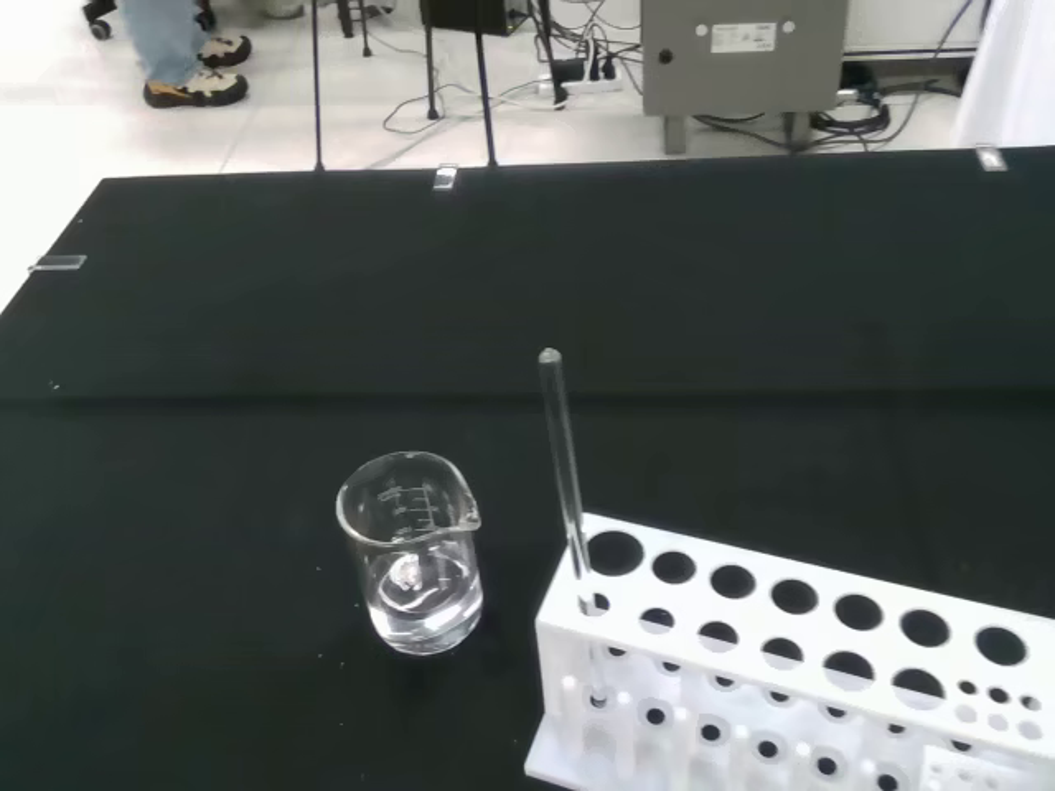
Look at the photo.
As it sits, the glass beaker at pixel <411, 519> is 9.8 centimetres tall.
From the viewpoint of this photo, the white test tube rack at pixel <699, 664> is 44.6 centimetres away.
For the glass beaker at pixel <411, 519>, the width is 6.1 centimetres.
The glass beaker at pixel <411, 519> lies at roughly 57.5 centimetres from the camera.
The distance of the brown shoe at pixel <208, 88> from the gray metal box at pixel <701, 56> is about 135.4 centimetres.
